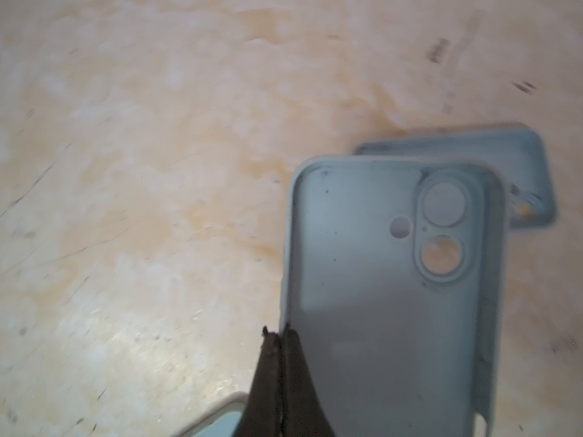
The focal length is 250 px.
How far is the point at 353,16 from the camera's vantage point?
0.20 metres

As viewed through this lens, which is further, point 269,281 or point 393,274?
point 269,281

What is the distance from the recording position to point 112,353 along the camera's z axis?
170 millimetres

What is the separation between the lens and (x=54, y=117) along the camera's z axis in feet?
0.58

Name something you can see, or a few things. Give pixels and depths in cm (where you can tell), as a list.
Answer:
- bench (116,190): 17.6 cm
- pale blue phone case (391,303)

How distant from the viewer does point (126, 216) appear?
17.6 cm

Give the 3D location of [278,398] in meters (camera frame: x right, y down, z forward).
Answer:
(-0.004, 0.046, 0.068)

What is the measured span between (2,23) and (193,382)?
0.29 meters

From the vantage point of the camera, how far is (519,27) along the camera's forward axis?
0.21m

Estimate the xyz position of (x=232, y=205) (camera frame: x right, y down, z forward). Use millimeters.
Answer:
(-45, -9, 182)

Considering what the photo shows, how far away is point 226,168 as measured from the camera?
18.3 cm

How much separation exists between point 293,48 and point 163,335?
22.6 centimetres

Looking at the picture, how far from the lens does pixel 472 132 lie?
0.20m

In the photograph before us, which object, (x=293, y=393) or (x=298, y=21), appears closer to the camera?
(x=293, y=393)

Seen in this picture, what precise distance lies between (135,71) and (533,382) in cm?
37.3

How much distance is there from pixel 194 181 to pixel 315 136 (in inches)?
3.84

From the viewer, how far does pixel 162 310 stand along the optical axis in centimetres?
17.4
